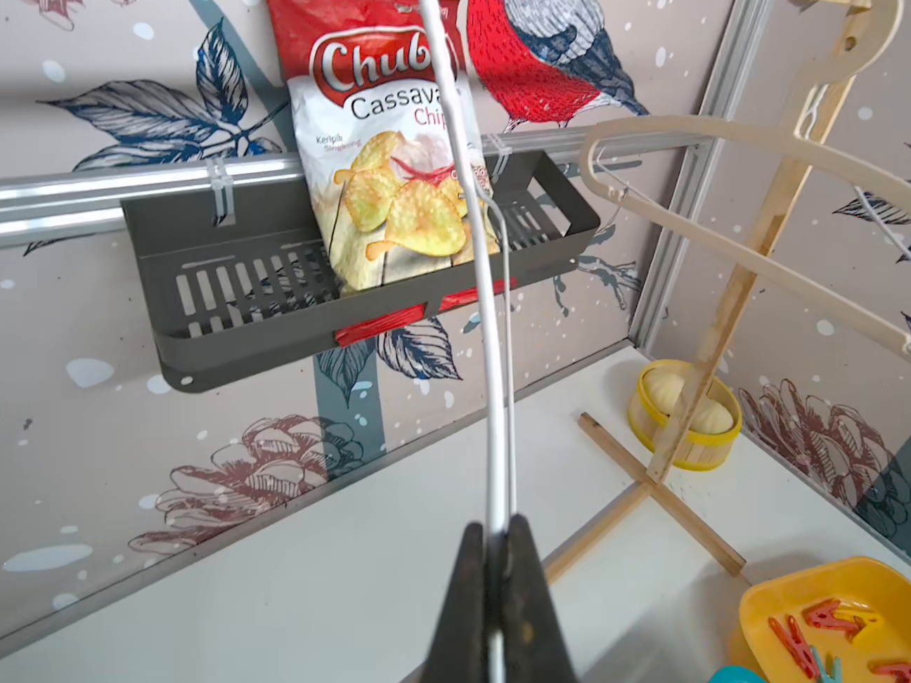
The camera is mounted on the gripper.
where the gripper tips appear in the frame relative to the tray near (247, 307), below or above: below
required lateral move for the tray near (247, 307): left
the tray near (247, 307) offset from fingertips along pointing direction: 9.9 in
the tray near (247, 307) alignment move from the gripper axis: left: 7.2 in, down: 3.9 in
